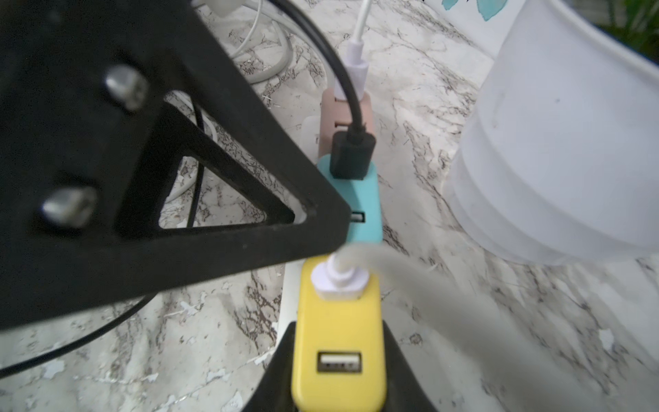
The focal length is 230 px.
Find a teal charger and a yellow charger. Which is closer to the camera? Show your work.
Teal charger: pixel (360, 192), depth ≈ 8.6 cm
Yellow charger: pixel (339, 371), depth ≈ 6.4 cm
Depths: 6.4 < 8.6
Answer: yellow charger
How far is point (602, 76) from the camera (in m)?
0.069
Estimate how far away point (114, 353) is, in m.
0.119
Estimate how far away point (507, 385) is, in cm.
12.3
